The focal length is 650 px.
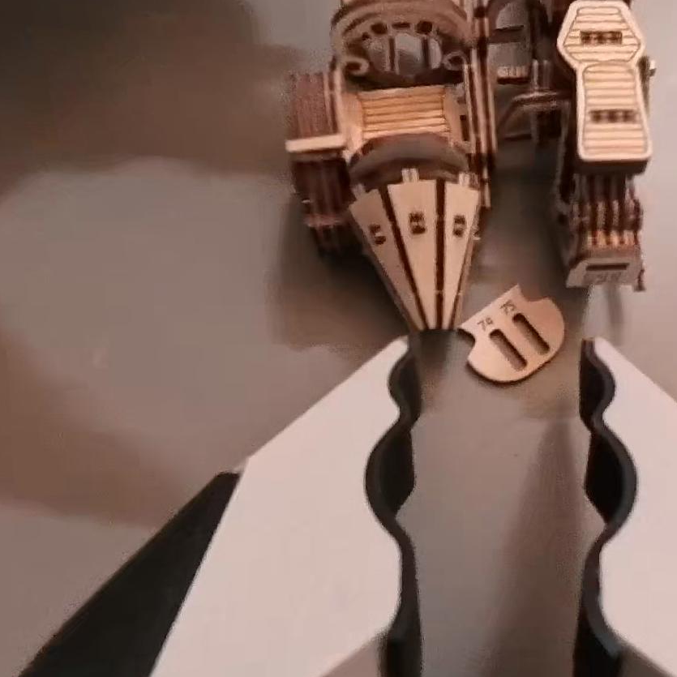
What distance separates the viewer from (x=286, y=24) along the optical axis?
21.6 centimetres

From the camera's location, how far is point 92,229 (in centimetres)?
20.7

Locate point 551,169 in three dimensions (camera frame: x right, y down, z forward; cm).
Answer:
(6.3, -4.8, 18.2)

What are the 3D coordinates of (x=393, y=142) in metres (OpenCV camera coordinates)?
(0.014, -0.041, 0.145)

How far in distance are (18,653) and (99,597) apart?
0.112m

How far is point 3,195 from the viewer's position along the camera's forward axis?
217mm

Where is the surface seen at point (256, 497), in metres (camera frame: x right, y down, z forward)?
(-0.010, 0.022, 0.093)

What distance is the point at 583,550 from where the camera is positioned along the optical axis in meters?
0.147

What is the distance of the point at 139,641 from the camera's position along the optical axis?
0.074 m

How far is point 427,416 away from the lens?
0.168m

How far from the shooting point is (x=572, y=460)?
0.155 metres

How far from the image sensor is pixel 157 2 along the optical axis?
0.748 ft

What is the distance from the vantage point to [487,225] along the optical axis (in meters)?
0.181
